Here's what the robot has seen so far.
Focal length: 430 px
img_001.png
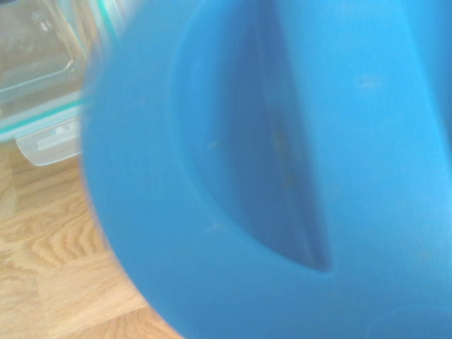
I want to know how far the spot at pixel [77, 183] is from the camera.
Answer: 34.4 cm
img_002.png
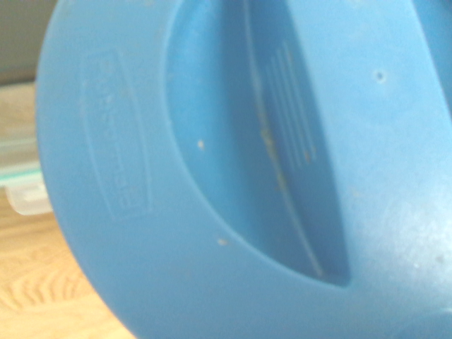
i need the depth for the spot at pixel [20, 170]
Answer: 32.2 cm
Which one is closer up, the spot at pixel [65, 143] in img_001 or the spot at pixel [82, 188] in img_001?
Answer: the spot at pixel [65, 143] in img_001
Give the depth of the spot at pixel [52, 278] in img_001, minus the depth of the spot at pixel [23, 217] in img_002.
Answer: -5.2 cm
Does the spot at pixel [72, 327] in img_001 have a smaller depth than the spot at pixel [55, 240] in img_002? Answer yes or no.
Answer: yes
